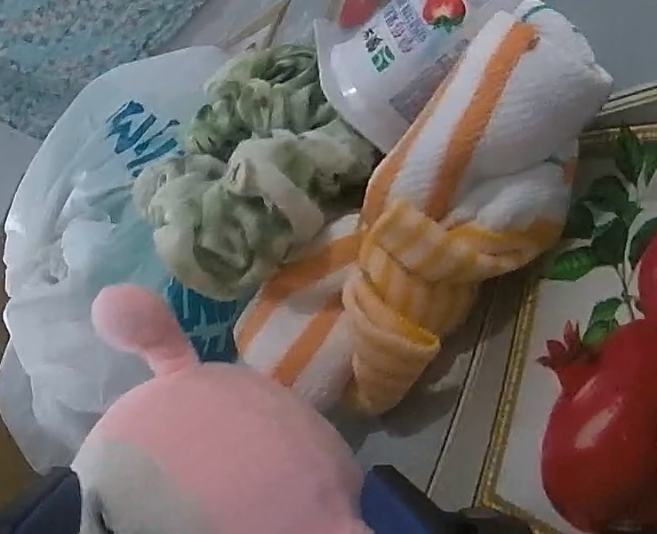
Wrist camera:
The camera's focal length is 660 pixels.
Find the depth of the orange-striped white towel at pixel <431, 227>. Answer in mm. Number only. 162
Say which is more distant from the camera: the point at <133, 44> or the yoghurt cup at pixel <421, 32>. point at <133, 44>
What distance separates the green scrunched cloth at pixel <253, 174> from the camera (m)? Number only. 0.169
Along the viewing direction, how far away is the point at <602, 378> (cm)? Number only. 13.8
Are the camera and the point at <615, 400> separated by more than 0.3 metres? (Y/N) N.
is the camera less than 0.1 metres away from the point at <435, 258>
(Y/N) N.
